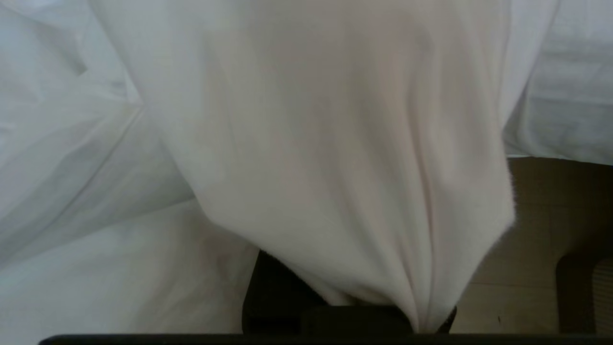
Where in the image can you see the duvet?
[335, 143]

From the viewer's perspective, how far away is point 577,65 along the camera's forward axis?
0.285 meters
